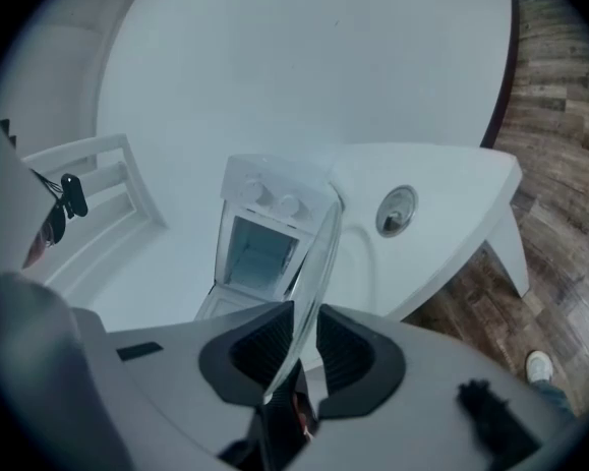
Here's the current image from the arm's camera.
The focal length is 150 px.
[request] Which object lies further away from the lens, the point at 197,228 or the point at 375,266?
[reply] The point at 197,228.
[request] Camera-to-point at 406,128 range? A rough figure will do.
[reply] 46 cm.
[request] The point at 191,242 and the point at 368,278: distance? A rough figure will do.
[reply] 102 cm.
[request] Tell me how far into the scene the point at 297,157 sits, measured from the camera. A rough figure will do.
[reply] 59 cm.
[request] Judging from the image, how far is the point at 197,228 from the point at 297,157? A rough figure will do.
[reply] 69 cm.
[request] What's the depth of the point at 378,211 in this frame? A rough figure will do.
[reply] 20 cm.
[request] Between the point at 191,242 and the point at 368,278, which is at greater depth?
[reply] The point at 191,242.
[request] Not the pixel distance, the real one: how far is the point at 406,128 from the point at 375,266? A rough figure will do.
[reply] 66 cm.
